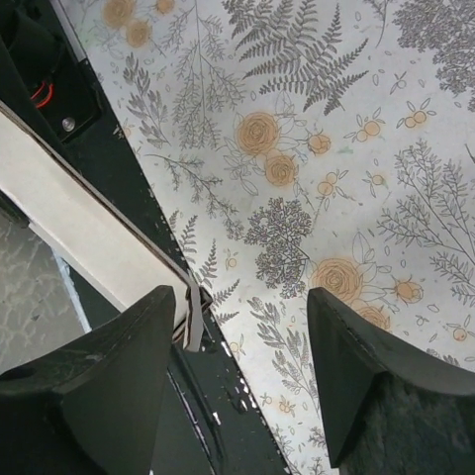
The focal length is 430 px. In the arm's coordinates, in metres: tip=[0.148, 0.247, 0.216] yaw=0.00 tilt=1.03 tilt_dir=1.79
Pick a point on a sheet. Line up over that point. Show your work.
Sheet: at (394, 147)
Going straight down, the gripper lands at: (332, 293)
Offset right in the image ~ 0.052 m
Offset up in the image ~ 0.116 m
Image right, in the arm's axes = (cos(yaw), sin(yaw)) = (cos(0.00), sin(0.00)) = (1.000, 0.000)
Image up, in the arm's axes = (-sin(yaw), cos(yaw)) = (0.000, 1.000)
Move = offset right * image right + offset up * image up = 0.052 * (1.000, 0.000) + 0.116 * (0.000, 1.000) = (0.052, 0.116) m
Target = tip + move = (0.148, 0.247) + (0.052, 0.116) = (0.200, 0.363) m
Distance to move = sqrt(0.052**2 + 0.116**2) = 0.127 m
Lined up before the move (within 0.02 m)? 0.127 >= 0.02, so no
